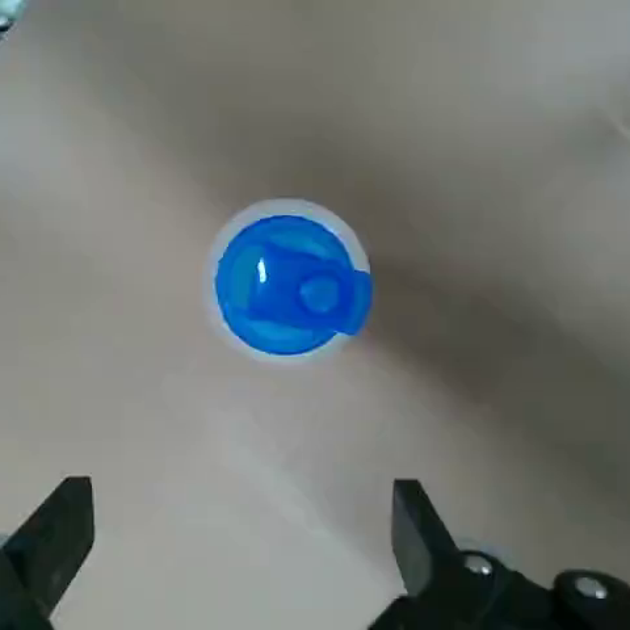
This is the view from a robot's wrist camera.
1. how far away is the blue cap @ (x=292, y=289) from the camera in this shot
It's roughly 21.3 centimeters from the lens.
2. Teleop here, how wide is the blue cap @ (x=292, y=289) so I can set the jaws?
Something like 6.0 centimeters.
